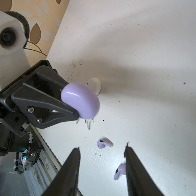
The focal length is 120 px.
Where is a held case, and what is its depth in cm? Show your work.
Position in the image: (82, 100)
Opposite edges: (66, 85), (97, 114)
Size in the image = sqrt((97 - 66)**2 + (114 - 85)**2) = 42 px
Actual size ~ 4.6 cm
Depth = focal length * actual size / size in the image = 120 * 4.6 / 42 = 13.1 cm
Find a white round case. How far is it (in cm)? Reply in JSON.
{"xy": [95, 85], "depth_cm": 29.7}
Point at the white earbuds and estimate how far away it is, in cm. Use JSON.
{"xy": [87, 124], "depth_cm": 28.8}
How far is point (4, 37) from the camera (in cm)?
12.3
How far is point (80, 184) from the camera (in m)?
0.26
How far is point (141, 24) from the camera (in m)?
0.28
